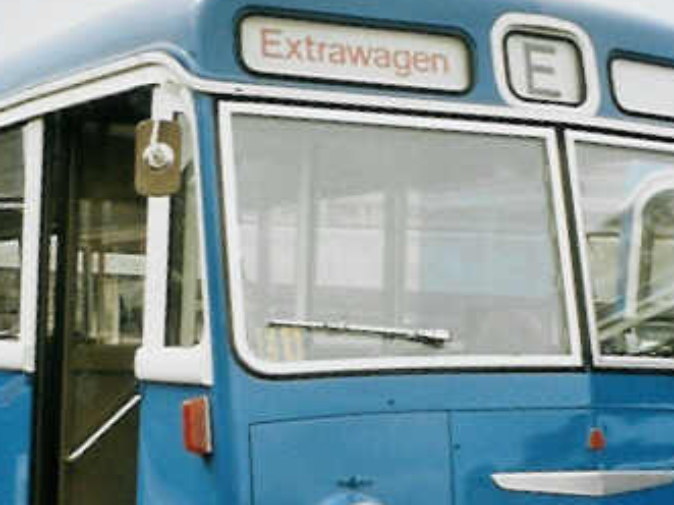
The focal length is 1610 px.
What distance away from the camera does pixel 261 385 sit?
4292 mm

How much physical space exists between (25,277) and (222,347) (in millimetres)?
1442

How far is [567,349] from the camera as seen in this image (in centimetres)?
468

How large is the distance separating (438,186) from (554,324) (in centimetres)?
53

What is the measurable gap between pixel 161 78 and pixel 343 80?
1.68ft

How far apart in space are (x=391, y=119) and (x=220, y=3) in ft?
1.92

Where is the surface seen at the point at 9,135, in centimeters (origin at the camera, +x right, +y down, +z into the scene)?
(-118, -42, 579)

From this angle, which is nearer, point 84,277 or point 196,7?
point 196,7

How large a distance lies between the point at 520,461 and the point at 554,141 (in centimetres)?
99

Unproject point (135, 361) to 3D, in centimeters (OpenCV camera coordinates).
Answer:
(-63, 34, 501)

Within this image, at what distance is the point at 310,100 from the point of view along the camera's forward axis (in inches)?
179

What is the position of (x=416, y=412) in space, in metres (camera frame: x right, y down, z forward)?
(0.22, 0.44, 4.41)

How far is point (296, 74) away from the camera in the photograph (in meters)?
4.56

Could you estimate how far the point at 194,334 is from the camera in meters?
4.45

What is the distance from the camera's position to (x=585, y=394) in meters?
4.63

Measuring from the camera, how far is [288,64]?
4.55 metres

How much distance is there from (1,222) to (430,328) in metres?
1.92

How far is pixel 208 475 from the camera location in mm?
4284

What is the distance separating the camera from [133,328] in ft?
17.8

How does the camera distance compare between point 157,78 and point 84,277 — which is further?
point 84,277
